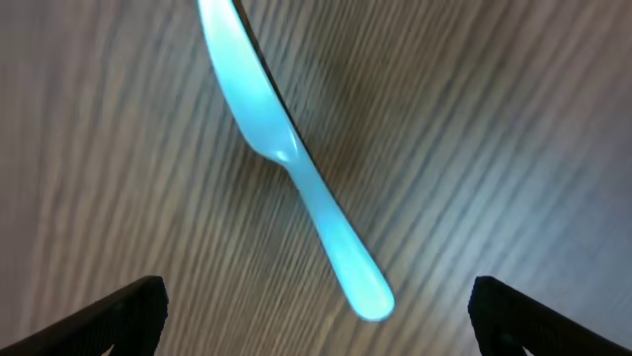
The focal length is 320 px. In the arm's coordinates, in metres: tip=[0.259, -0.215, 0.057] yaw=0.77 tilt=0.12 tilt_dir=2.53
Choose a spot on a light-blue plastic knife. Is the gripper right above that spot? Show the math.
Light-blue plastic knife: pixel (321, 213)
Spot straight below the gripper: (316, 206)
Gap right in the picture ≈ 0.003 m
Gap up in the picture ≈ -0.004 m
Picture right, in the arm's axes = (cos(yaw), sin(yaw)) = (cos(0.77), sin(0.77)) = (0.718, 0.696)
Picture up, in the arm's axes = (-sin(yaw), cos(yaw)) = (-0.696, 0.718)
Move = gap right × picture right + gap up × picture up = 0.003 × (0.718, 0.696) + (-0.004) × (-0.696, 0.718) = (0.005, -0.001) m
Goal = tip + move = (0.259, -0.215) + (0.005, -0.001) = (0.264, -0.216) m
Length of the move = √(0.005² + (-0.001)²) = 0.005 m
Lined up (within 0.02 m)? 0.005 < 0.02, so yes
